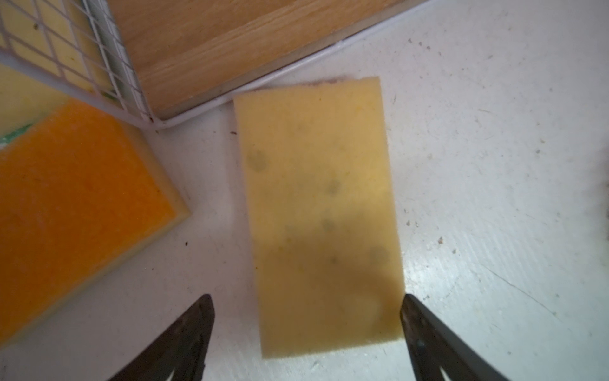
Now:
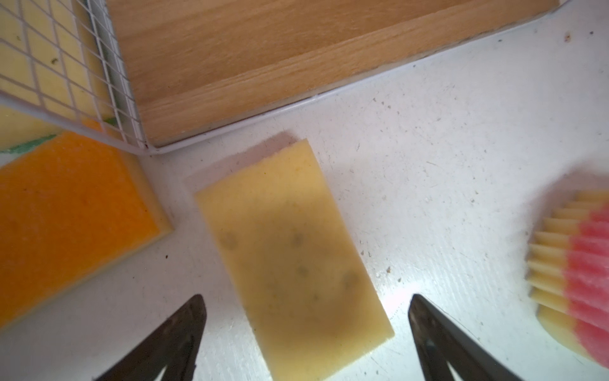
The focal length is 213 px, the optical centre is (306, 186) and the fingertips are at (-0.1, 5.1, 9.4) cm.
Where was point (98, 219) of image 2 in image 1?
[106, 205]
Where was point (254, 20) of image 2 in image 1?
out of view
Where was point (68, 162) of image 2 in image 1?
[65, 142]
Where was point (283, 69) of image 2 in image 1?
[300, 10]
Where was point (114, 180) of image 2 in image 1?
[119, 159]
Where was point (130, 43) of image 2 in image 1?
[121, 0]
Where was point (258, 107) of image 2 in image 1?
[275, 59]
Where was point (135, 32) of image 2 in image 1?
out of view
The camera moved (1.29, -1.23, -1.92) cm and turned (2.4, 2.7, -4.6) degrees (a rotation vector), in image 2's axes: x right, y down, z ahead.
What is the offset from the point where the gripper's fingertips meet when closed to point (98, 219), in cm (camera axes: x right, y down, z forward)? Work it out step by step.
Match in image 1: (106, 205)
Lens distortion: small
With the camera's turn undone = (106, 205) rotated by (-2.4, -2.7, 4.6) degrees = (84, 198)
Shift in y = 198 - 219 = -21 px
Pixels from centre = 198 - 186 = 12 px
Depth = (focal length · move down - pixels from centre · move ahead) / shift = (213 · (-1.23) - 12 · (-1.92)) / (-21) = (-261.99 - (-23.04)) / (-21) = -238.95 / (-21) = 11.4 cm
Right of the camera = (x - centre x) · depth / focal length = (98 - 306) · 11.4 / 213 = -11.1 cm
Down from the camera = (y - centre y) · depth / focal length = (219 - 186) · 11.4 / 213 = 1.8 cm
From the fingertips = (right, down, depth) - fingertips = (-11.1, 1.8, 11.4) - (-0.1, 5.1, 9.4) = (-11.0, -3.3, 2.0) cm
Between the fingers? no
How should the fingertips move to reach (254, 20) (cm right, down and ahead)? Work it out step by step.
Match in image 1: out of view, so can't triangulate
Depth by eye ≈ 13.3 cm
Right of the camera ≈ -3.2 cm
Down from the camera ≈ -9.7 cm
From the fingertips = (right, down, depth) - fingertips = (-3.2, -9.7, 13.3) - (-0.1, 5.1, 9.4) = (-3.1, -14.8, 3.9) cm
Between the fingers? no
